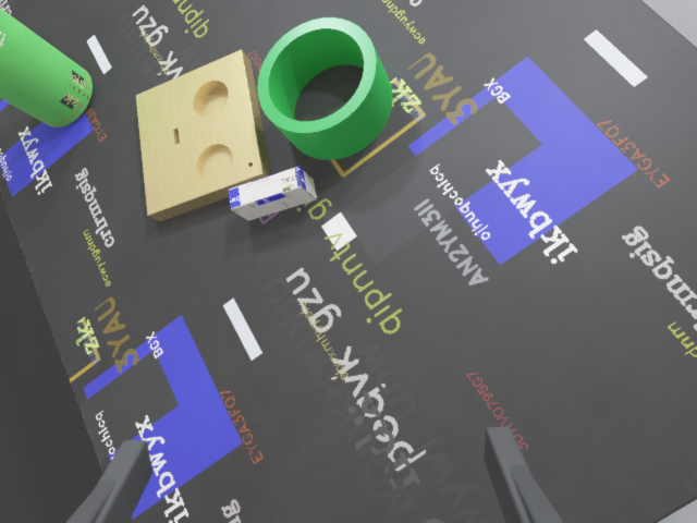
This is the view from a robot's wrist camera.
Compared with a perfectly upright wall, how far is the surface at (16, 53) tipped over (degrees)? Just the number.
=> 0
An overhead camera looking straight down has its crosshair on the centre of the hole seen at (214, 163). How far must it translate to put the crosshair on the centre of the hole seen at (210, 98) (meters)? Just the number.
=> 0.062
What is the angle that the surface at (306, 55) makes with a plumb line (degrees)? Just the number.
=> 0
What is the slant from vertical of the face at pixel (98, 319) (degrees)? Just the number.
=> 90
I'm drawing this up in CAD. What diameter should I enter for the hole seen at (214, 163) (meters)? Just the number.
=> 0.035
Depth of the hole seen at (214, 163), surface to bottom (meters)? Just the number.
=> 0.006
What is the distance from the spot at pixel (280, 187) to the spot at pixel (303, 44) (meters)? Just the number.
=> 0.115
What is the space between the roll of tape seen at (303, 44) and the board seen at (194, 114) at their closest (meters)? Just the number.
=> 0.020
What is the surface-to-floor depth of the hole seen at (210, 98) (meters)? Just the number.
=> 0.013
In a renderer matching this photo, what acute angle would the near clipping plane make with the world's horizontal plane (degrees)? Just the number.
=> 23
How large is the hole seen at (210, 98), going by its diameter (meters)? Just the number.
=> 0.035
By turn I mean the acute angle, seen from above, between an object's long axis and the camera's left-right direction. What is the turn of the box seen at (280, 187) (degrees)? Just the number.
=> 11
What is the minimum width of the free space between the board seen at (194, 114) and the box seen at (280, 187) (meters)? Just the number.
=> 0.010
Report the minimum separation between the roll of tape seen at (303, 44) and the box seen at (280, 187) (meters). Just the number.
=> 0.018
